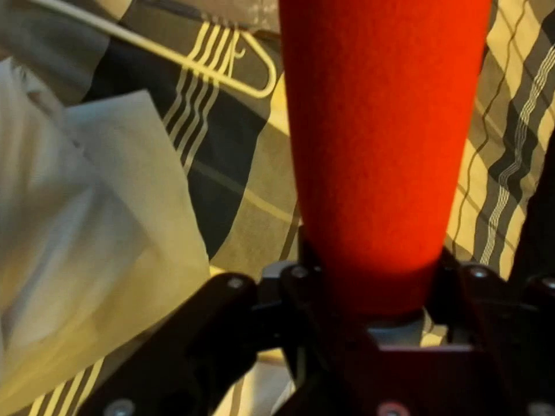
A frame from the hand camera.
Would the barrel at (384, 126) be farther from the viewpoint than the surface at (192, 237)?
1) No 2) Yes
1
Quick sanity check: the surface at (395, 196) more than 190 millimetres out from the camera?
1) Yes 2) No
2
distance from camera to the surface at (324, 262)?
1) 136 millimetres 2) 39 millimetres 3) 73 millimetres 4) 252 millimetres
1
